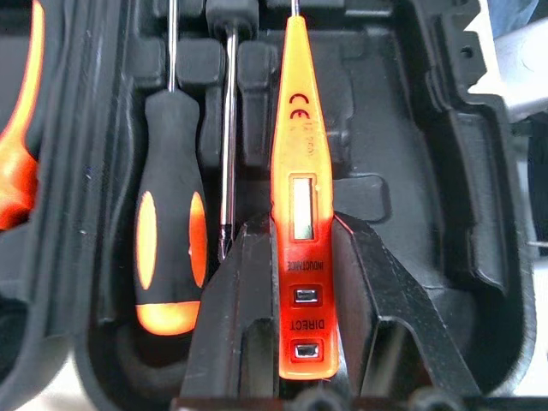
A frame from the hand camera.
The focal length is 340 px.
1. how far is the red screwdriver located at (x=301, y=197) from the spot at (x=51, y=254) in real life
Round it. Answer in a sentence.
The spot at (x=51, y=254) and the red screwdriver located at (x=301, y=197) sit about 3 inches from each other.
2. What distance separates the spot at (x=76, y=77) from the camera? Round it. Answer in a sentence.
The spot at (x=76, y=77) sits 4 inches from the camera.
3. how far is the spot at (x=76, y=77) from the spot at (x=206, y=298) in real life
Round it. Answer in a sentence.
The estimated distance from the spot at (x=76, y=77) to the spot at (x=206, y=298) is 4 inches.
4. Is the red screwdriver located at (x=301, y=197) nearer the camera than the spot at (x=206, y=298) is?
No
5. In this picture, how far from the camera is the spot at (x=229, y=170)? Round it. Answer in a sentence.
The depth at the spot at (x=229, y=170) is 5 inches.
6. If I'm looking through this camera, how far away is the spot at (x=171, y=293)? Round it. Answer in a sentence.
The spot at (x=171, y=293) is at a depth of 4 inches.
7. The spot at (x=518, y=56) and the spot at (x=51, y=254): which is further from the camera? Answer in a sentence.
Seen from the camera, of the spot at (x=518, y=56) and the spot at (x=51, y=254) the further one is the spot at (x=518, y=56).
